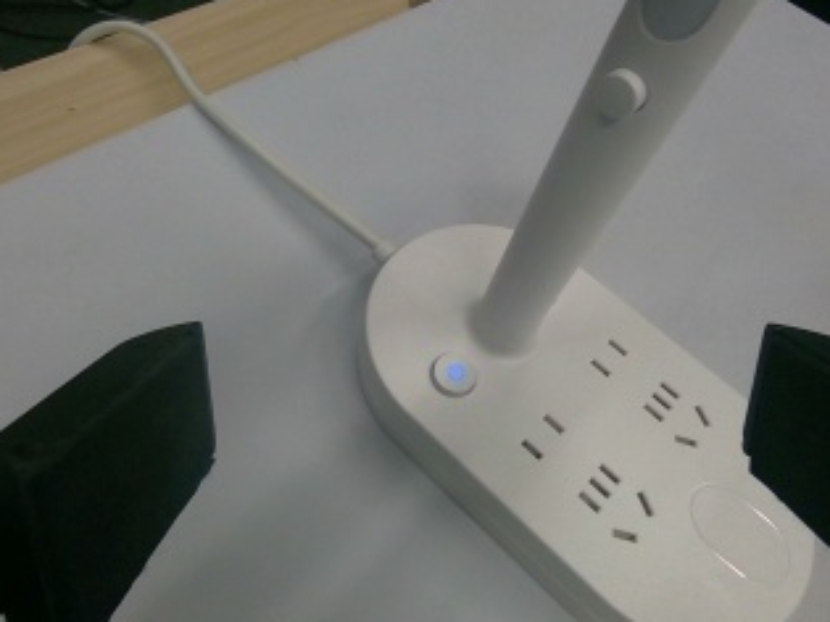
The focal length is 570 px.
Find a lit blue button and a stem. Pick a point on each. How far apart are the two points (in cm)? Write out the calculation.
Lit blue button: at (454, 375), depth ~ 19.5 cm
Stem: at (562, 188), depth ~ 14.1 cm
Difference across the image ~ 5.8 cm
Depth difference = 19.5 - 14.1 = 5.4 cm
Total distance = sqrt(difference across the image**2 + depth difference**2) = sqrt(5.8**2 + 5.4**2) = 7.9 cm
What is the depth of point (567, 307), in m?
0.22
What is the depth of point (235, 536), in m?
0.19
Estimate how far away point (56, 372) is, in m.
0.20
